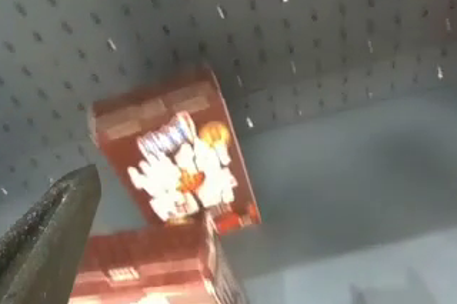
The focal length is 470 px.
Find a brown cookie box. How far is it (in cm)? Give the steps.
Pixel: (163, 130)
Endpoints: (121, 181), (237, 141)
Apparent size = √((237 - 121)² + (181 - 141)²) = 123 px
Physical size ≈ 9.1 cm
Depth = focal length · physical size / apparent size = 470 · 9.1 / 123 = 34.8 cm
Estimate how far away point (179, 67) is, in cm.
42.9
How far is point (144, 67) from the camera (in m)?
0.423
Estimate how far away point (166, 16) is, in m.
0.389
